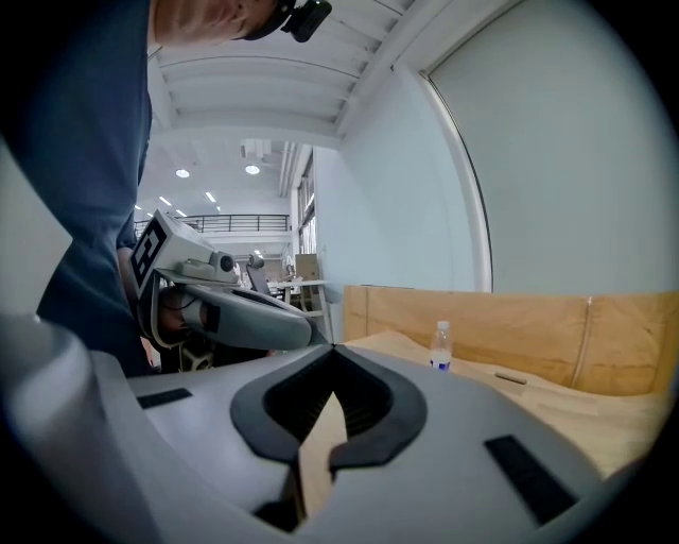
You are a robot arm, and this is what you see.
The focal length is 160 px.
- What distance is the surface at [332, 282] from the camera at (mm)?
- Close to 2119 millimetres.
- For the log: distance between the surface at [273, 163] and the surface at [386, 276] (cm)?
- Close to 583.3 centimetres.
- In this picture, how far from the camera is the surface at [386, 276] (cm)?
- The camera is 111.9 centimetres from the surface at [386, 276].
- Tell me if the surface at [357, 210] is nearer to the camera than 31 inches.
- no
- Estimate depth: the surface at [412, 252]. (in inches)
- Its depth is about 35.1 inches.
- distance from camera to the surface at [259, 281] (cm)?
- It's 195.9 centimetres away.
